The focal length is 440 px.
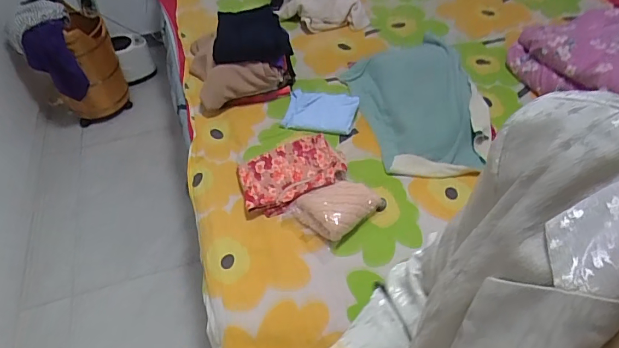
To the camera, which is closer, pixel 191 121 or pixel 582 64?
pixel 582 64

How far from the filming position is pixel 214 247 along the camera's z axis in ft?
3.854

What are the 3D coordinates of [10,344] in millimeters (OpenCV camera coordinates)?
(-981, 558, 1430)

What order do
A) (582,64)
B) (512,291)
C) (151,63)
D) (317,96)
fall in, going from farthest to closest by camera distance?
(151,63) > (317,96) > (582,64) > (512,291)

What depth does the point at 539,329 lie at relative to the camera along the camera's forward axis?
223mm

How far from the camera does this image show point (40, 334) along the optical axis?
151.0cm

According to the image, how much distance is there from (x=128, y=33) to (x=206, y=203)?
1770mm

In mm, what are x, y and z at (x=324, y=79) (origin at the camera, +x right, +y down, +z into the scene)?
(52, -329, 1522)

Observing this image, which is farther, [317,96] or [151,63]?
[151,63]

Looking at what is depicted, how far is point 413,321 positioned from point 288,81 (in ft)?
3.832

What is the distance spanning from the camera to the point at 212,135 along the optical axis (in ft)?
4.886

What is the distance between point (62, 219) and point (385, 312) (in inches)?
70.92

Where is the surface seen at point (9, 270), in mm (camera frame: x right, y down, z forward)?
(-1137, 364, 1654)

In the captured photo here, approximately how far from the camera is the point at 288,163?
4.180 ft

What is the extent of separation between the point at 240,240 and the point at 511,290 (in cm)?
98.1

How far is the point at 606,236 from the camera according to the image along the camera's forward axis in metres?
0.204

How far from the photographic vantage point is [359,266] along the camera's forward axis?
1057mm

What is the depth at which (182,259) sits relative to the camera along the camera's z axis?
1797mm

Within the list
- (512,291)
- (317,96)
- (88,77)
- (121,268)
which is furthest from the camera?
(88,77)

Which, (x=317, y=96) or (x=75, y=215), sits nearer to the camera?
(x=317, y=96)

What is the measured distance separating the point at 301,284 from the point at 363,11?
96.5 centimetres

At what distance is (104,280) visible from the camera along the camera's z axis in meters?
1.706

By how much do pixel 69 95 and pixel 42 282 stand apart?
3.572 ft
